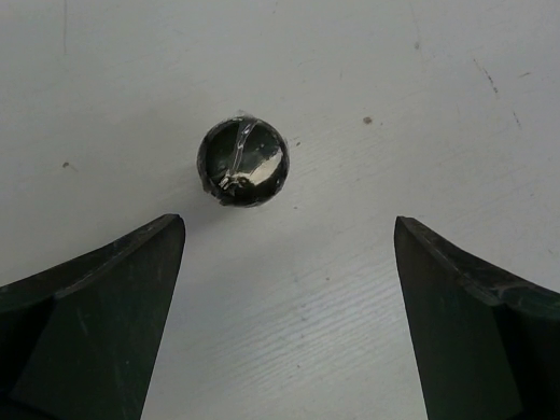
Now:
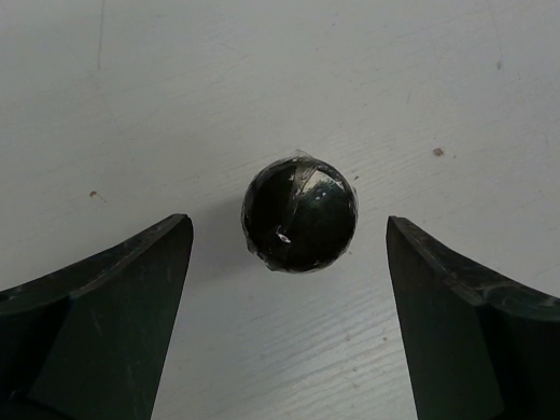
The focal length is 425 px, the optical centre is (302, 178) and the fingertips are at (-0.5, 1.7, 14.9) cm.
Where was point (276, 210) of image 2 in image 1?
[224, 158]
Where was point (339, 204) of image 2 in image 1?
[275, 152]
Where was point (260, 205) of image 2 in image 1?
[211, 154]
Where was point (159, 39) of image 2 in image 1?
[119, 26]
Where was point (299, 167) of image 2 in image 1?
[241, 124]
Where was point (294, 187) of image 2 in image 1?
[238, 140]
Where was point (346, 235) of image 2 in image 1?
[281, 176]
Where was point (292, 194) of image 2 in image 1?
[236, 145]
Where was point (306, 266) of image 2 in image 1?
[249, 201]
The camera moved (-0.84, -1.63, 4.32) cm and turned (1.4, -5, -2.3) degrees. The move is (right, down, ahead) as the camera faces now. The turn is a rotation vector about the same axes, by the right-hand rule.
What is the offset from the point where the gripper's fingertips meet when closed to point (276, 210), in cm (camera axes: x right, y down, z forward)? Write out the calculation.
Match in image 1: (224, 158)
Lens distortion: small
Corrected for the turn = (224, 158) rotated by (-1.4, 5, 2.3) degrees = (263, 166)
Disparity in y = 166 - 210 = -44 px
Pixels from centre = 166 - 178 = -12 px
Depth = (focal length * move down - pixels from centre * move ahead) / disparity = (425 * (-1.63) - (-12) * 4.32) / (-44) = (-692.75 - (-51.84)) / (-44) = -640.91 / (-44) = 14.6 cm
Right of the camera = (x - centre x) * depth / focal length = (276 - 302) * 14.6 / 425 = -0.9 cm
Down from the camera = (y - centre y) * depth / focal length = (210 - 178) * 14.6 / 425 = 1.1 cm
Offset = (right, down, depth) - fingertips = (-0.9, 1.1, 14.6) - (-0.5, 1.7, 14.9) = (-0.4, -0.6, -0.3) cm
Would closing now pinch that exact spot? yes
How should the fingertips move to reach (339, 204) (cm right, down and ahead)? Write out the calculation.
Match in image 1: (275, 152)
Lens distortion: small
Corrected for the turn = (275, 152) rotated by (-1.4, 5, 2.3) degrees = (313, 162)
Disparity in y = 162 - 204 = -42 px
Pixels from centre = 162 - 178 = -16 px
Depth = (focal length * move down - pixels from centre * move ahead) / disparity = (425 * (-1.63) - (-16) * 4.32) / (-42) = (-692.75 - (-69.12)) / (-42) = -623.63 / (-42) = 14.8 cm
Right of the camera = (x - centre x) * depth / focal length = (339 - 302) * 14.8 / 425 = 1.3 cm
Down from the camera = (y - centre y) * depth / focal length = (204 - 178) * 14.8 / 425 = 0.9 cm
Offset = (right, down, depth) - fingertips = (1.3, 0.9, 14.8) - (-0.5, 1.7, 14.9) = (1.8, -0.8, -0.1) cm
Would closing now pinch that exact spot? maybe
